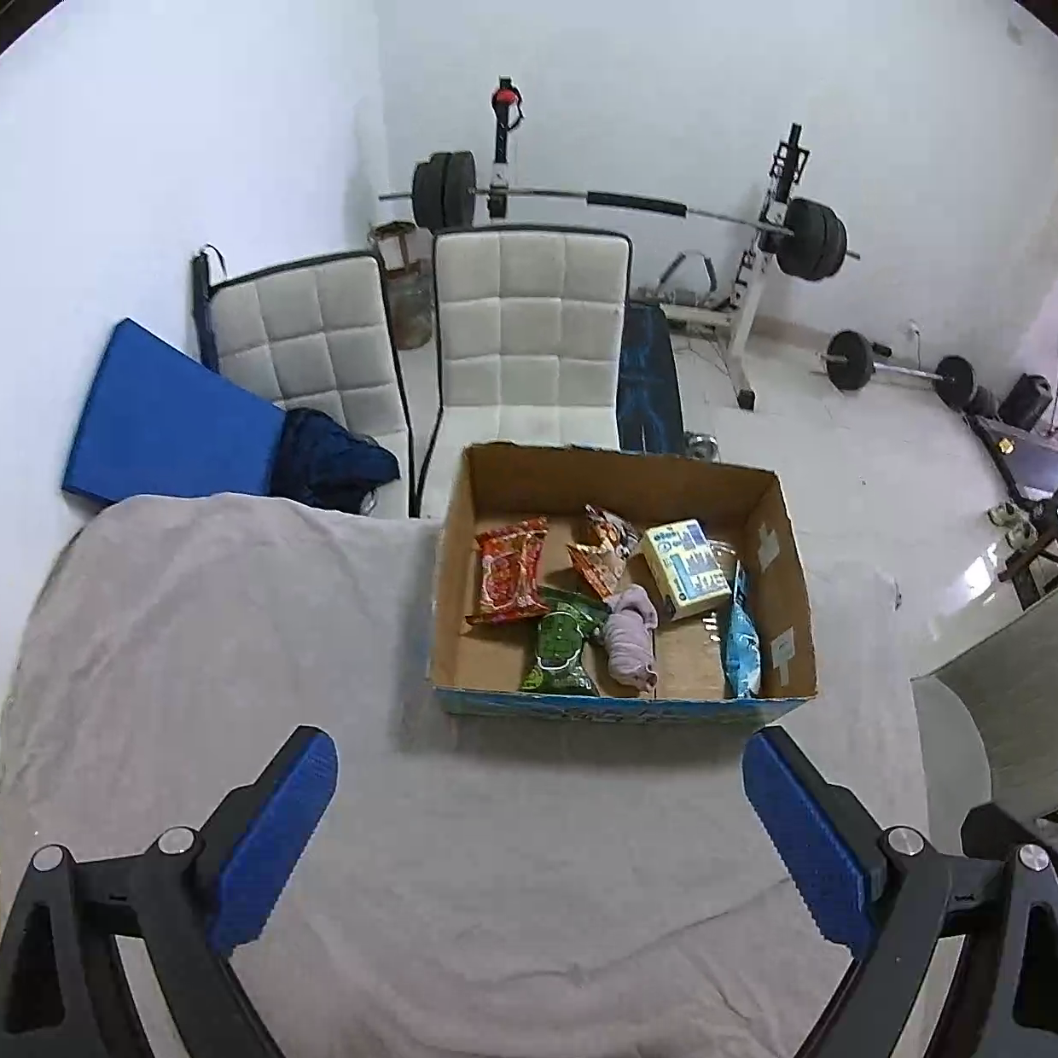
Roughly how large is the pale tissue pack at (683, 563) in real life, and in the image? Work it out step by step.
Actual size ~ 10.2 cm
Edges: (669, 524), (701, 612)
Apparent size = sqrt((701 - 669)**2 + (612 - 524)**2) = 94 px
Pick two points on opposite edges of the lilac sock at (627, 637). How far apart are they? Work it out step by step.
Actual size ~ 5.5 cm
Edges: (599, 637), (653, 637)
Apparent size = 653 - 599 = 54 px
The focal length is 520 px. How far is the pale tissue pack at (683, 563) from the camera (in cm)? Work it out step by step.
Distance = focal length * actual size / apparent size = 520 * 10.2 / 94 = 56.4 cm
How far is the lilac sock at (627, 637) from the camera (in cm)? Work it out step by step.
Distance = focal length * actual size / apparent size = 520 * 5.5 / 54 = 53.0 cm
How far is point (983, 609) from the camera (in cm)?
136.8
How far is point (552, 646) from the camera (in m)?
0.500
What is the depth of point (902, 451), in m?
1.733
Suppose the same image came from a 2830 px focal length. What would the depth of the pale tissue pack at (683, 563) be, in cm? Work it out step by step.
Distance = focal length * actual size / apparent size = 2830 * 10.2 / 94 = 307.1 cm
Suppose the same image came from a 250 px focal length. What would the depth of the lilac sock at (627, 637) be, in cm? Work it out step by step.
Distance = focal length * actual size / apparent size = 250 * 5.5 / 54 = 25.5 cm
